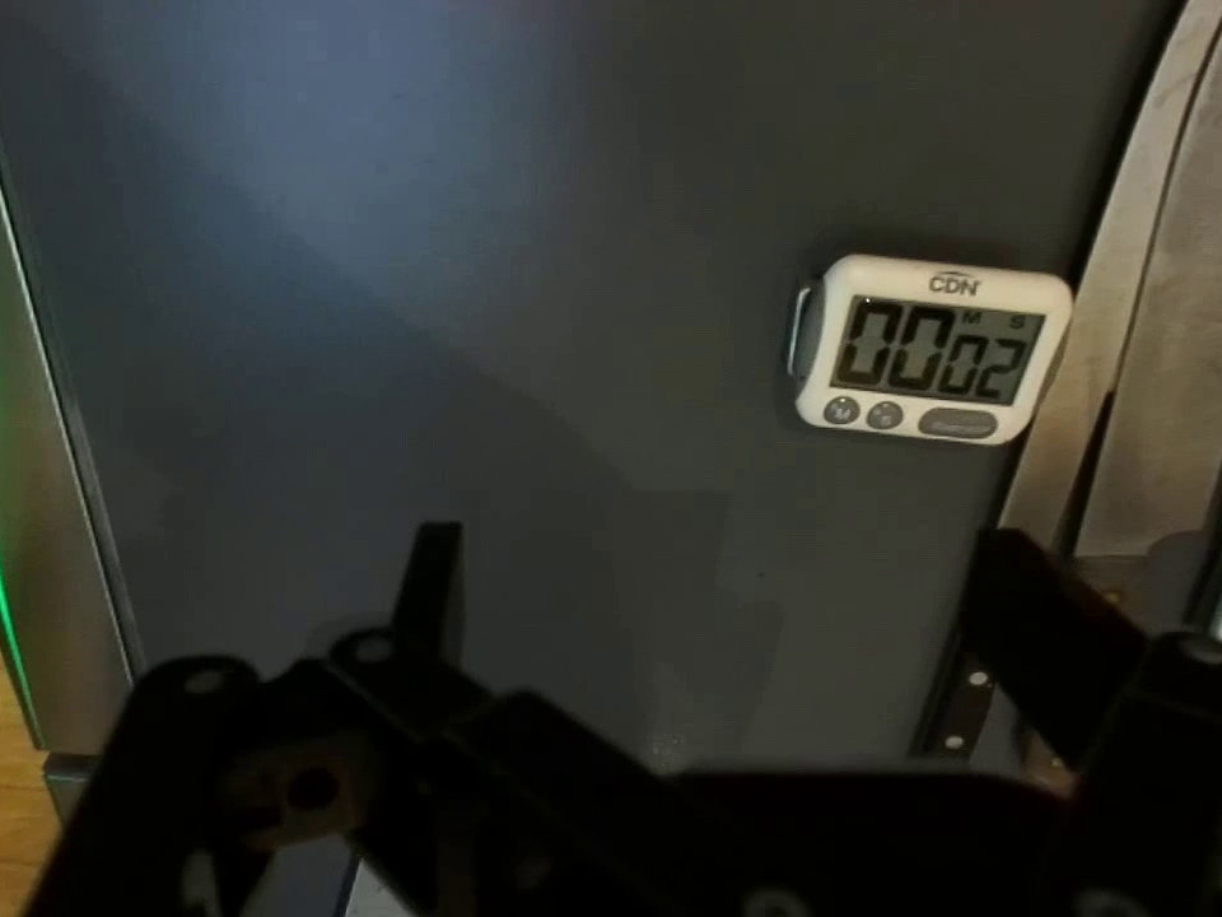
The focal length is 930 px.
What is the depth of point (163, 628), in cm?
44.0
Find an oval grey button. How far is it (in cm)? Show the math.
Position in the image: (946, 422)
Opposite edges: (921, 420), (997, 426)
Apparent size = sqrt((997 - 921)^2 + (426 - 420)^2) = 76 px
Actual size: about 2.6 cm
Depth = focal length * actual size / apparent size = 930 * 2.6 / 76 = 31.8 cm
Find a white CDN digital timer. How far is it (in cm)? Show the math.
Position in the image: (923, 339)
Opposite edges: (794, 336), (1053, 363)
Apparent size = sqrt((1053 - 794)^2 + (363 - 336)^2) = 260 px
Actual size: about 8.4 cm
Depth = focal length * actual size / apparent size = 930 * 8.4 / 260 = 30.0 cm
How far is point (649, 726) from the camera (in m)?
0.442
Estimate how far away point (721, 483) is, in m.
0.374
